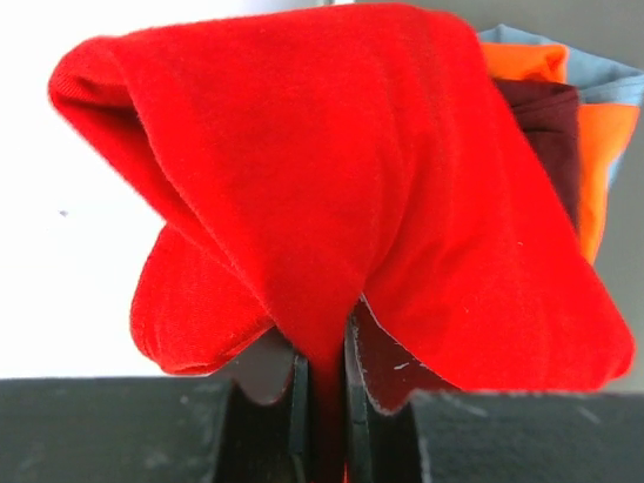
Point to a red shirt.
(x=333, y=179)

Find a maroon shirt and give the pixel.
(x=544, y=120)

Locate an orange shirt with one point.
(x=594, y=167)

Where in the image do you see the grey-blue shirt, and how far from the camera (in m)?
(x=617, y=75), 0.26 meters

